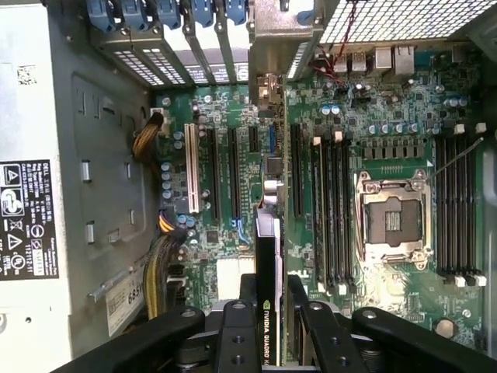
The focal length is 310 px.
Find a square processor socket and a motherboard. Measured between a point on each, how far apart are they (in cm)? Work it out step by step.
Square processor socket: at (394, 207), depth ≈ 30.3 cm
Motherboard: at (377, 201), depth ≈ 30.3 cm
Gap in the image plane ≈ 1.8 cm
Depth gap = 30.3 - 30.3 = 0.0 cm
Total distance = sqrt(gap in the image plane^2 + depth gap^2) = sqrt(1.8^2 + 0.0^2) = 1.8 cm
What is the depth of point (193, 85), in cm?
29.6
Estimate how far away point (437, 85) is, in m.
0.30
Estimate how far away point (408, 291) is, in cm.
30.9
